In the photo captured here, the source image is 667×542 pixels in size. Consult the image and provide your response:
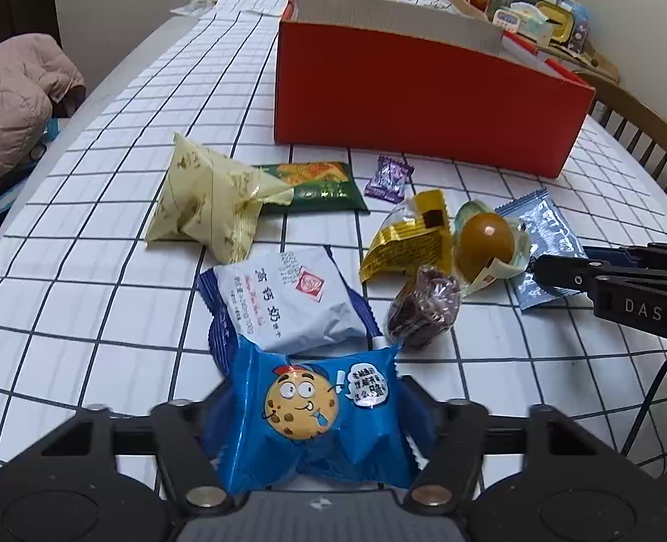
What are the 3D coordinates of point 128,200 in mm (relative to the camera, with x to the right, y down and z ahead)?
(-145, -52, 244)

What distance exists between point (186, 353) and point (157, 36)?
26.61 inches

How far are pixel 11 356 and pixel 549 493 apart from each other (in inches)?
9.38

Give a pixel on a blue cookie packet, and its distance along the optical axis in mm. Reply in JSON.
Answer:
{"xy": [314, 417], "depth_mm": 120}

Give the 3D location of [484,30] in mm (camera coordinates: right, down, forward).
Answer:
(198, -314, 400)

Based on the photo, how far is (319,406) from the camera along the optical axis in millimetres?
122

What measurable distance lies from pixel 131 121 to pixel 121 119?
16 millimetres

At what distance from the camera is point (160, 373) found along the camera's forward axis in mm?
164

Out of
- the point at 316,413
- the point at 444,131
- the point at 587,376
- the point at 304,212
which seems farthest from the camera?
the point at 444,131

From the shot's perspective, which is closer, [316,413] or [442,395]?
[316,413]

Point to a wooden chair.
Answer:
(647, 129)

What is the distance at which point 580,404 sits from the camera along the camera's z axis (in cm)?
17.6

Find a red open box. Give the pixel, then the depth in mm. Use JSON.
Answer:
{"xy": [421, 104], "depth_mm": 280}

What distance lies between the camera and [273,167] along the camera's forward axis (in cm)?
26.4

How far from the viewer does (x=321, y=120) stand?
0.292 meters

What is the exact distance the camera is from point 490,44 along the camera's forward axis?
413 mm

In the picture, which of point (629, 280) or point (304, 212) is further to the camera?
point (304, 212)

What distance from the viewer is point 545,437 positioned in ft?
0.243

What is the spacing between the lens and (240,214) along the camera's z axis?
0.211 metres

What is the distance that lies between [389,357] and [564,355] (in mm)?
129

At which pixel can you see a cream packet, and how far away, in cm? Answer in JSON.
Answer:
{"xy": [206, 201], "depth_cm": 19.9}
